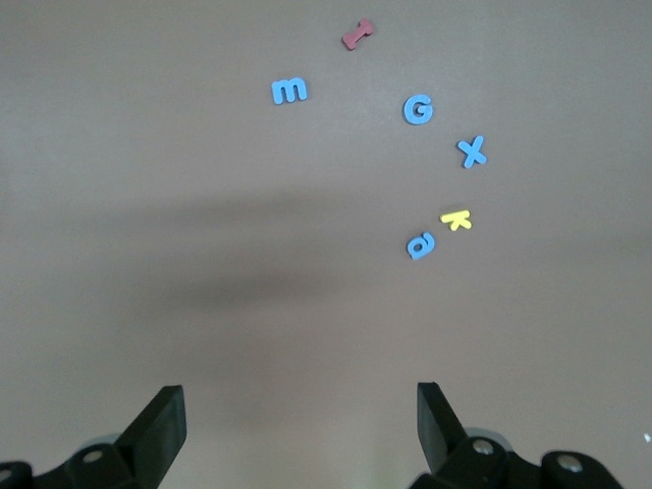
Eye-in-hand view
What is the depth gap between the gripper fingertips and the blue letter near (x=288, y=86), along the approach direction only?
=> About 29.5 centimetres
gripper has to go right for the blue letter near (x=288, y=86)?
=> No
